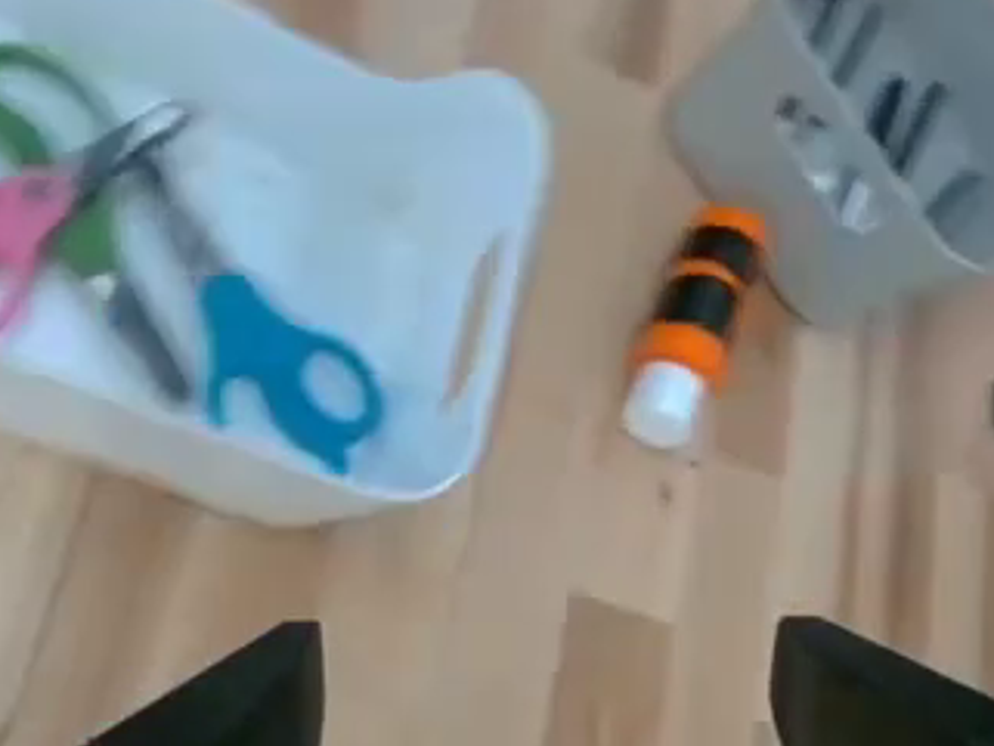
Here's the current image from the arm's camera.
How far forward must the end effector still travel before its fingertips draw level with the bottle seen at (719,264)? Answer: Roughly 29.7 cm ahead of the tips.
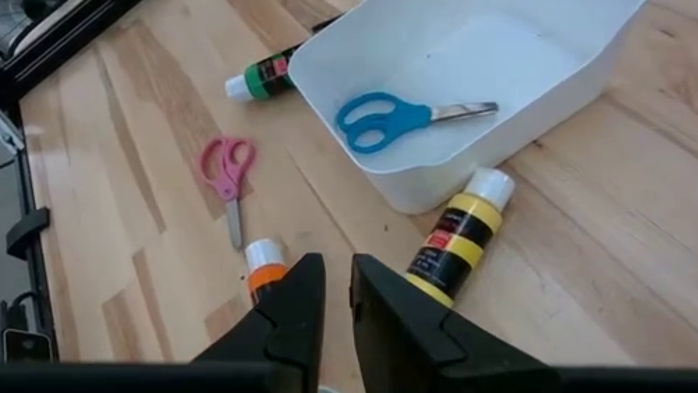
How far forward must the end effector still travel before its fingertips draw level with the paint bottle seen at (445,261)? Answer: Roughly 14.7 cm ahead of the tips.
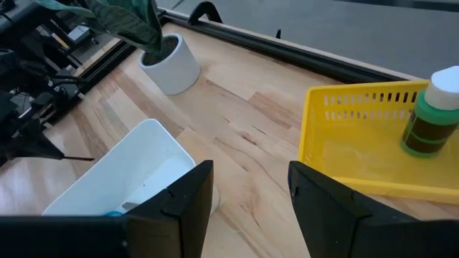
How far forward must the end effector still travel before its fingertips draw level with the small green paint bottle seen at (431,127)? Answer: Roughly 9.2 cm ahead of the tips.
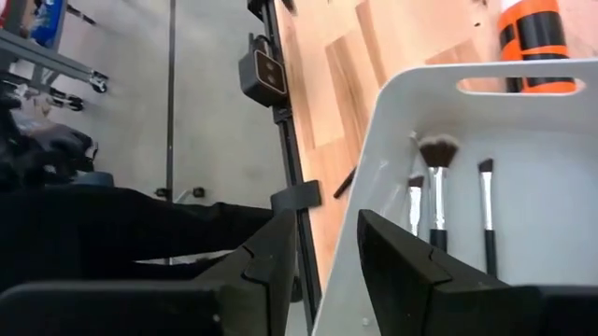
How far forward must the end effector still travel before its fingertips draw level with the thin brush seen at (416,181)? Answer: Roughly 12.5 cm ahead of the tips.
